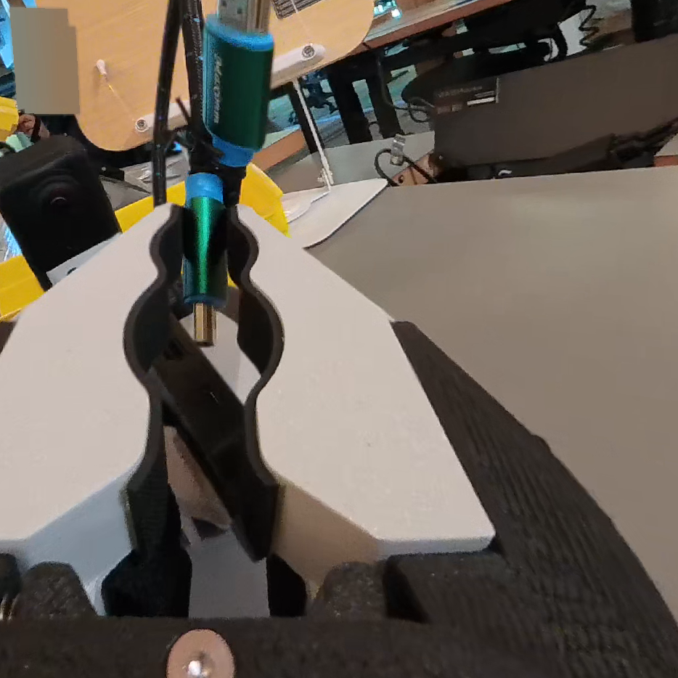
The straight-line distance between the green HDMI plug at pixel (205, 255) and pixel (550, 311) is 26.9 centimetres.
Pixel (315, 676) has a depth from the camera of 5.5 centimetres.
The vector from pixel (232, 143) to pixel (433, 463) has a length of 8.5 centimetres.
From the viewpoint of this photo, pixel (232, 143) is 12.8 centimetres away.
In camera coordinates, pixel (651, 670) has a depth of 6.6 centimetres.
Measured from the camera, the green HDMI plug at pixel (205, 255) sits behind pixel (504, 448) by 5.1 centimetres.
